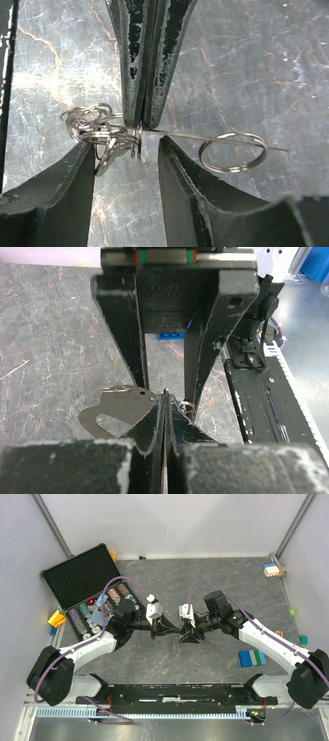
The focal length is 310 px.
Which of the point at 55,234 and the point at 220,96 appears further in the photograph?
the point at 220,96

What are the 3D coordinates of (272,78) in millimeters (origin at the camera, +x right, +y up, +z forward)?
(109, 46, 322)

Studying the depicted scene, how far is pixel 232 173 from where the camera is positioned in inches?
12.11

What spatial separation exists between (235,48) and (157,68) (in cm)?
25.5

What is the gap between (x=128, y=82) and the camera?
9.1 cm

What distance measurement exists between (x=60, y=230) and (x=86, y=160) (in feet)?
0.146

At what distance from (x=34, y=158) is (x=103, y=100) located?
9.1 cm

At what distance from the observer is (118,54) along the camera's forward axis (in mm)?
316

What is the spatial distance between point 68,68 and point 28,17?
76 millimetres

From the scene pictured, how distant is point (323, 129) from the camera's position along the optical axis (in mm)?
319

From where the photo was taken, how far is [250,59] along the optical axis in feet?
1.061

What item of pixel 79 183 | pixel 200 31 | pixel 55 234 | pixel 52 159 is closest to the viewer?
pixel 55 234

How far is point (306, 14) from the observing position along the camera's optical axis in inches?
13.12

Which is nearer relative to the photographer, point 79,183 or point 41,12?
point 79,183

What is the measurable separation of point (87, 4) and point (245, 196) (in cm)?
30.0

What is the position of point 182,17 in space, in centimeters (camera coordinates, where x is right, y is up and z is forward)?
(0.4, 2.8, 7.9)

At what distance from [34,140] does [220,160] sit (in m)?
0.187

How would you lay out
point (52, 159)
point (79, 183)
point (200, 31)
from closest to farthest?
point (79, 183)
point (52, 159)
point (200, 31)

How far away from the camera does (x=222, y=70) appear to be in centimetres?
32.0

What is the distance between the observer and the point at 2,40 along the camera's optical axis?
0.310m

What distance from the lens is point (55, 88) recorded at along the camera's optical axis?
0.308 m

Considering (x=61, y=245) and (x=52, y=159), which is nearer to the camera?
(x=61, y=245)

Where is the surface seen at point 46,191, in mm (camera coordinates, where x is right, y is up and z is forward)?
(-31, -18, 79)
